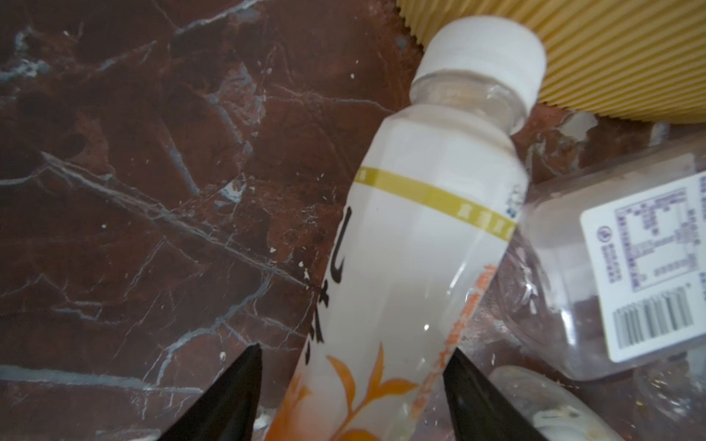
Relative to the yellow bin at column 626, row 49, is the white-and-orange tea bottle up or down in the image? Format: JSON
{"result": "down"}
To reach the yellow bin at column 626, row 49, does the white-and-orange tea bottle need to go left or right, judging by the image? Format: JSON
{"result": "right"}
